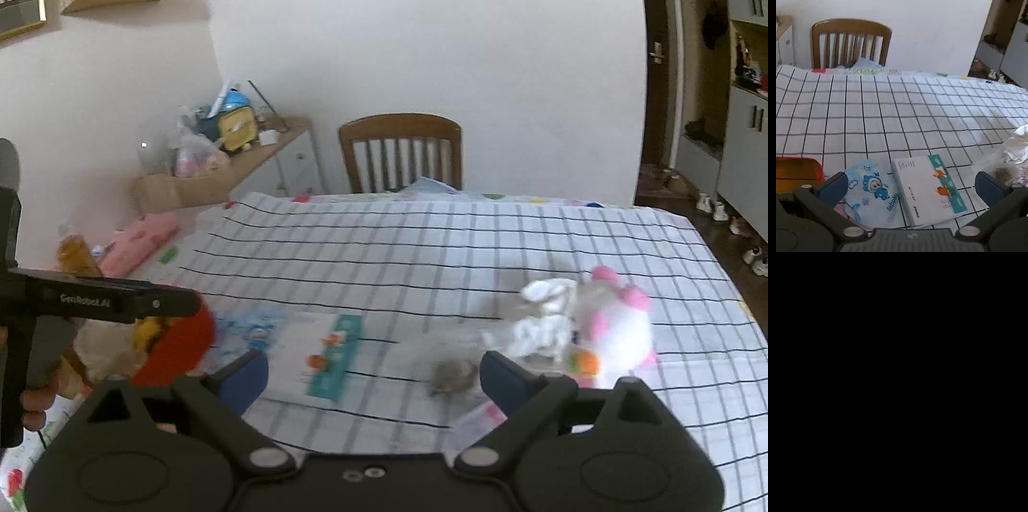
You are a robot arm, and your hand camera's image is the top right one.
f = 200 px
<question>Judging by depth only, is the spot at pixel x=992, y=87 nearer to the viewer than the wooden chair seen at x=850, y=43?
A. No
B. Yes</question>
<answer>B</answer>
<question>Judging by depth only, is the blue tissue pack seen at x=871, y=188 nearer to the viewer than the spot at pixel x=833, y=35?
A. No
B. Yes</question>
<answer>B</answer>
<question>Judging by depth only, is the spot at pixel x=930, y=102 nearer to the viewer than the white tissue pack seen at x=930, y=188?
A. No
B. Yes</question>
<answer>A</answer>
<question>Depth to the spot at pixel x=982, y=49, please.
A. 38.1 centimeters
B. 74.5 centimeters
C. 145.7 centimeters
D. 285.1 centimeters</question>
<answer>D</answer>
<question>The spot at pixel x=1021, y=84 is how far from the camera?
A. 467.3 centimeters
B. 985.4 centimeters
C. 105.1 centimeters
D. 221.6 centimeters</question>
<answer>D</answer>
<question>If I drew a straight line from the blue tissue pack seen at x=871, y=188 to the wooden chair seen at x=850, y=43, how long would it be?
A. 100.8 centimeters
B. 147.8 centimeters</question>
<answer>A</answer>
